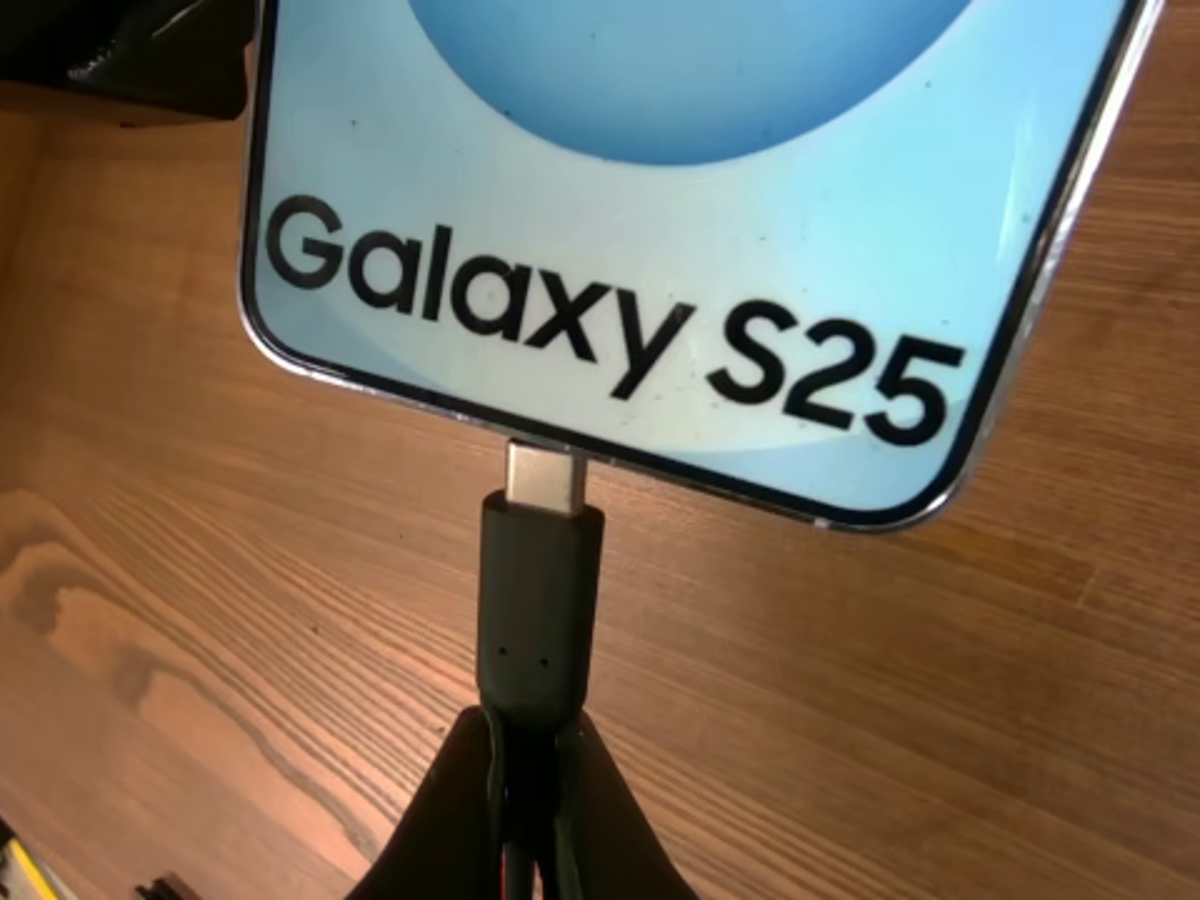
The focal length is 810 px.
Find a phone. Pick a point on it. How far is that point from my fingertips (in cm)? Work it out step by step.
Where the fingertips would meet: pixel (525, 745), depth ≈ 9.5 cm
Phone: pixel (661, 228), depth ≈ 6.7 cm
Ahead = object depth − fingertip depth = 6.7 − 9.5 = -2.8 cm
Right of the fingertips ≈ 1.1 cm
Down from the fingertips ≈ -5.3 cm
Distance = √(ahead² + right² + down²) = √((-2.8)² + 1.1² + (-5.3)²) = 6.1 cm
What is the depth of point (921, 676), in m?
0.316
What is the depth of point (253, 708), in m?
0.494
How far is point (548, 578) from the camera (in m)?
0.087
